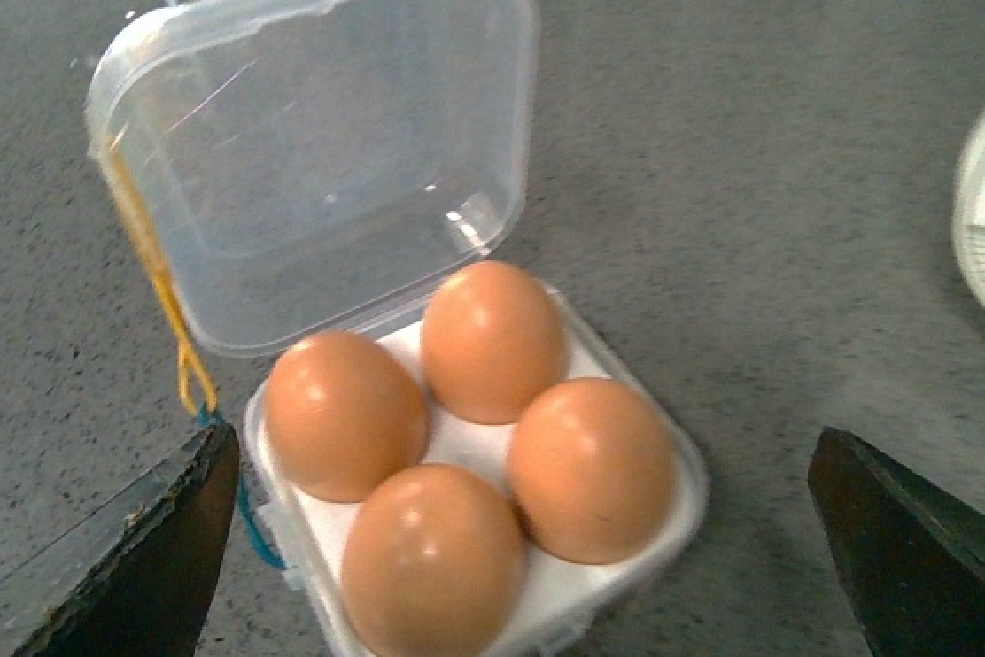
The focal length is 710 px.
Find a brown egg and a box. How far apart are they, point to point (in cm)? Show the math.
Brown egg: at (429, 562), depth ~ 14.7 cm
Box: at (677, 512), depth ~ 17.4 cm
Offset in the image plane ~ 6.0 cm
Depth offset = 17.4 - 14.7 = 2.7 cm
Total distance = sqrt(offset in the image plane**2 + depth offset**2) = sqrt(6.0**2 + 2.7**2) = 6.6 cm
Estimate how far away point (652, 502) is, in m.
0.164
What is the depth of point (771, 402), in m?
0.236
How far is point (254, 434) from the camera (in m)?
0.193
